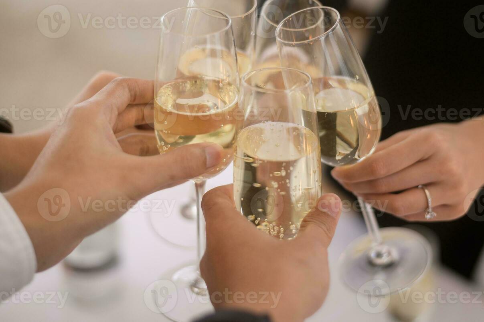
**Question:** Is the champagne flute at pixel (194, 113) at a shallower depth than the spot at pixel (416, 193)?
**Answer:** Yes

**Question:** distance from camera to the spot at pixel (156, 174)?
**Answer:** About 19.8 inches.

**Question:** In this picture, how far from the camera is the spot at pixel (42, 184)?
**Answer:** Estimated at 19.4 inches.

**Question:** What distance is the spot at pixel (39, 262) from the camera at?
**Answer:** I'd say 19.9 inches.

